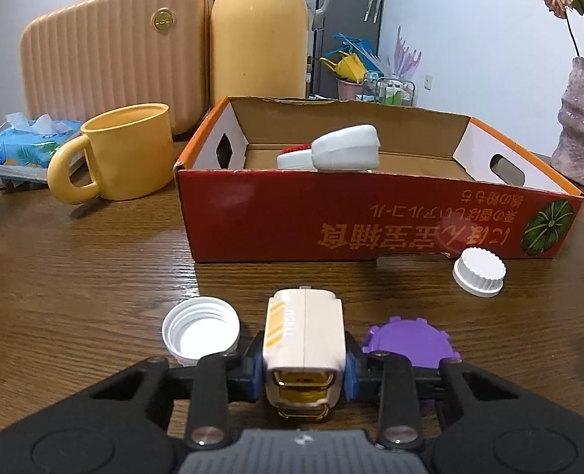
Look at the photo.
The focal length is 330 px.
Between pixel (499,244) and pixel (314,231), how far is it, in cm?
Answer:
15.3cm
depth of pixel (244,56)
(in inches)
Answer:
15.0in
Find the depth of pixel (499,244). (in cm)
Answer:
22.9cm
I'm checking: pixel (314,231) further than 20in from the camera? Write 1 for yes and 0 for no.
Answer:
0
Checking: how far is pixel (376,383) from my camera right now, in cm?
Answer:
9.4cm
